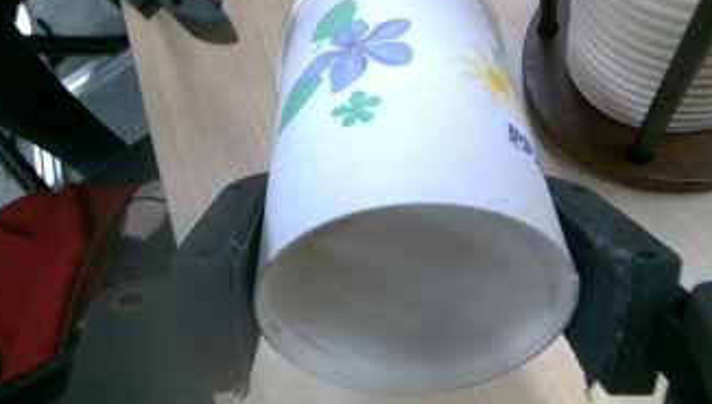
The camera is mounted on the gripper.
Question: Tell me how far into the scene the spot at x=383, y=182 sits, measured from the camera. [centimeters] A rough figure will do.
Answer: About 6 cm.

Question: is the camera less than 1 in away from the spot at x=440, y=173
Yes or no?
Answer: No.

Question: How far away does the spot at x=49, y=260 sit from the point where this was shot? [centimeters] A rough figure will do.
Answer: About 30 cm.

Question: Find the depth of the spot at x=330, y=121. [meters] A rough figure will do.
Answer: About 0.07 m.

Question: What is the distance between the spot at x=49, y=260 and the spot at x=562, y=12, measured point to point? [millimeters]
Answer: About 321 mm.

